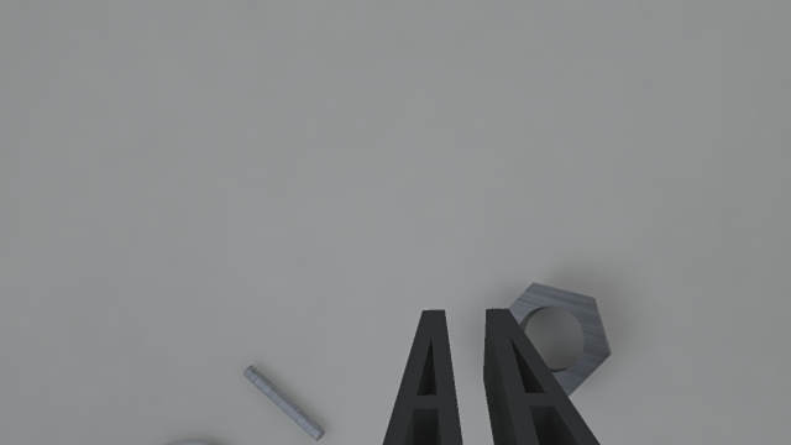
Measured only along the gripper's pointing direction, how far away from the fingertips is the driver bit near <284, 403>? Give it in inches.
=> 4 inches.
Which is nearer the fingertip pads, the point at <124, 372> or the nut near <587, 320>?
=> The nut near <587, 320>.
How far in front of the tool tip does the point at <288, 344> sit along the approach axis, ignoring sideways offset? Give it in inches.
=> 4 inches.
